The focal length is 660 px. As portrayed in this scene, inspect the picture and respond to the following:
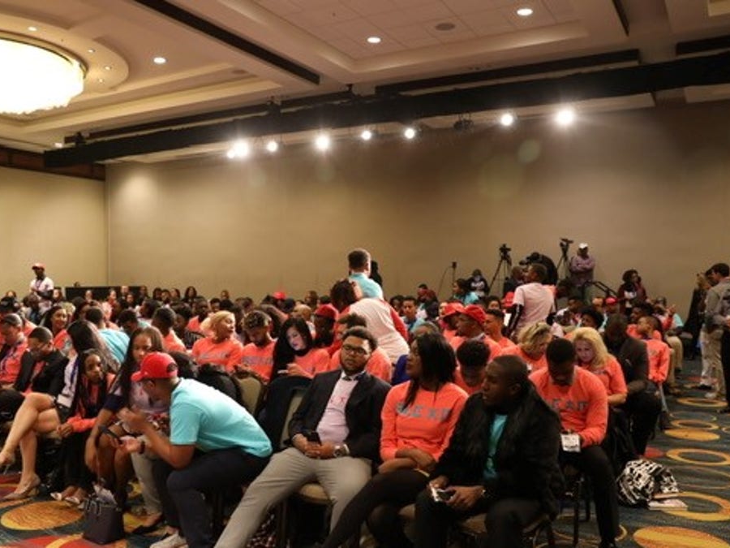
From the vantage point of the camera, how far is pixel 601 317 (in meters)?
6.12

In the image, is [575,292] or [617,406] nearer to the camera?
[617,406]

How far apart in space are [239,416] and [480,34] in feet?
21.4

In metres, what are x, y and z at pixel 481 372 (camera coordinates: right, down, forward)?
(0.60, 0.50, 3.43)

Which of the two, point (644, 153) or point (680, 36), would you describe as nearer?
point (680, 36)

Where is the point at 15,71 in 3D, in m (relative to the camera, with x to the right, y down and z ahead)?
(-4.45, -2.58, 8.25)

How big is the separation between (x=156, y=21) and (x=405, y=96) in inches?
151

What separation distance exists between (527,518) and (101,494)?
235 cm

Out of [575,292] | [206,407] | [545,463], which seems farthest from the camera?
[575,292]

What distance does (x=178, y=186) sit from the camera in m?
16.0

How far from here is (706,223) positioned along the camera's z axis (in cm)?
1104

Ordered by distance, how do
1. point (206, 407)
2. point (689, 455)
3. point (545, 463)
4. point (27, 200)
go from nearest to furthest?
point (545, 463)
point (206, 407)
point (689, 455)
point (27, 200)

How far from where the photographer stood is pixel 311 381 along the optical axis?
360cm

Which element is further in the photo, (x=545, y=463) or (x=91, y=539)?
(x=91, y=539)

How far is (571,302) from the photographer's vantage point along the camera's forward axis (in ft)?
23.6

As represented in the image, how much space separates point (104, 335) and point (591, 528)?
3607mm

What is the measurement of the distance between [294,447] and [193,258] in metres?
13.1

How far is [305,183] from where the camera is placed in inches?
569

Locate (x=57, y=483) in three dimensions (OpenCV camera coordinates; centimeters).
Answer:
(-204, 139, 431)

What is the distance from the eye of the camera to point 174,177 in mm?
16011

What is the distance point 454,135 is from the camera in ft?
41.8

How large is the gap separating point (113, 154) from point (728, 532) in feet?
38.0

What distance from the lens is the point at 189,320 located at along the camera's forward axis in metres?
6.76
